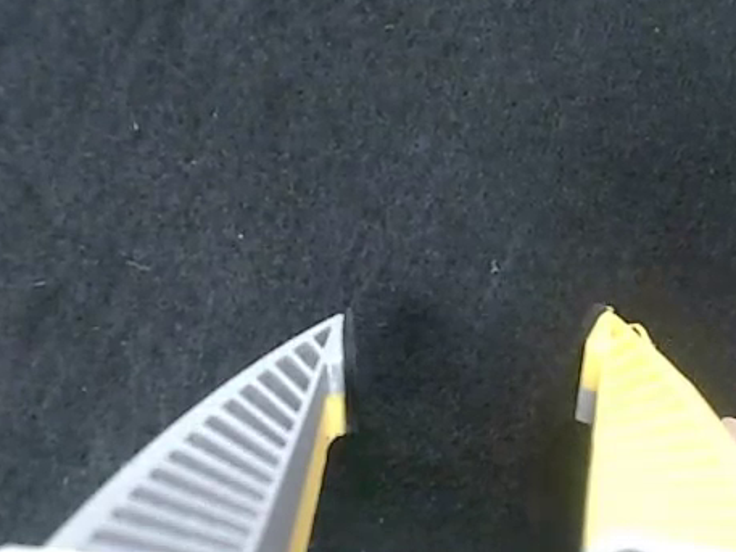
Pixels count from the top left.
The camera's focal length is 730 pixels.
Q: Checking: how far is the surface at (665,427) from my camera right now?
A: Roughly 99 mm
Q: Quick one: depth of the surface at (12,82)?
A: Roughly 136 mm
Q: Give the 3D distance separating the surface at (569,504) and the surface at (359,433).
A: Roughly 46 mm
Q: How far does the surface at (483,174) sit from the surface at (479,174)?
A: Roughly 1 mm
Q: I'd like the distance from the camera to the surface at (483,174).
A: Roughly 149 mm
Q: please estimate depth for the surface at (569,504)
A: Roughly 151 mm
